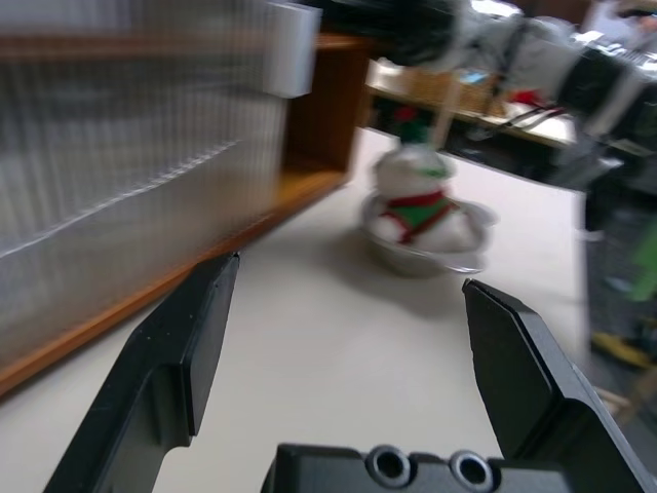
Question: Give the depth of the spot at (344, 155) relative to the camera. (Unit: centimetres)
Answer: Approx. 48.3 centimetres.

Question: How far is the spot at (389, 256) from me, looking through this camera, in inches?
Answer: Approx. 13.9 inches.

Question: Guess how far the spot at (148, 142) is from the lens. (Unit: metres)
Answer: Approx. 0.230 metres.

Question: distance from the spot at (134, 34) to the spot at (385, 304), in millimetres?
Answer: Approx. 240 millimetres.

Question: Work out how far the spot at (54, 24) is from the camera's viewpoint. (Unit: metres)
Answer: Approx. 0.167 metres.

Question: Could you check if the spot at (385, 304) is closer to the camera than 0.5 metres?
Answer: Yes.

